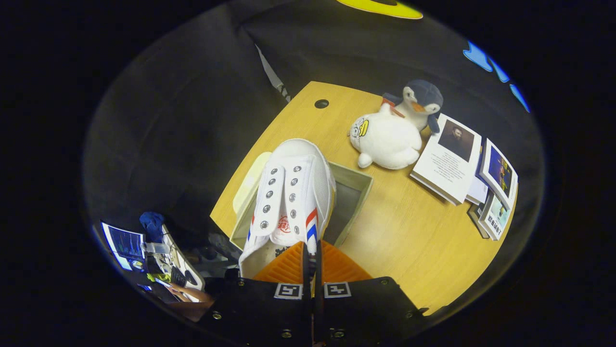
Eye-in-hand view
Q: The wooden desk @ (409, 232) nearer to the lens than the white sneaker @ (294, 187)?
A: no
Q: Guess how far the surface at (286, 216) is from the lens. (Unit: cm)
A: 14.9 centimetres
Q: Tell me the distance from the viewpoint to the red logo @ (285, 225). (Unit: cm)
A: 14.7 centimetres
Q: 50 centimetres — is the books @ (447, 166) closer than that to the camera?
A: yes
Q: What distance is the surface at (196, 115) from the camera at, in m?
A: 0.579 metres
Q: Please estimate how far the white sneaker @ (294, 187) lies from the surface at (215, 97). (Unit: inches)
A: 32.4 inches
